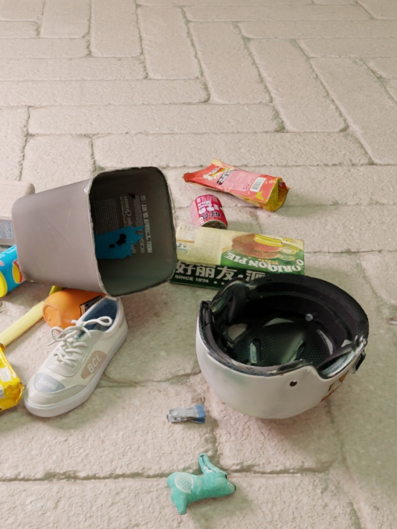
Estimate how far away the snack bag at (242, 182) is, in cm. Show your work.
Opposite edges: (184, 173), (281, 205)
Actual span ≈ 22.2 cm
Span in the image = sqrt((281 - 184)^2 + (205 - 173)^2) = 102 px
Focal length ≈ 680 px
Depth = focal length * actual span / span in the image = 680 * 22.2 / 102 = 148.0 cm
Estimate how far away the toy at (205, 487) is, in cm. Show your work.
Opposite edges: (171, 500), (225, 471)
Actual span ≈ 8.2 cm
Span in the image = sqrt((225 - 171)^2 + (500 - 471)^2) = 61 px
Depth = focal length * actual span / span in the image = 680 * 8.2 / 61 = 91.4 cm
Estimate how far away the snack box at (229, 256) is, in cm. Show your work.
Opposite edges: (177, 253), (304, 269)
Actual span ≈ 23.7 cm
Span in the image = sqrt((304 - 177)^2 + (269 - 253)^2) = 128 px
Depth = focal length * actual span / span in the image = 680 * 23.7 / 128 = 125.9 cm
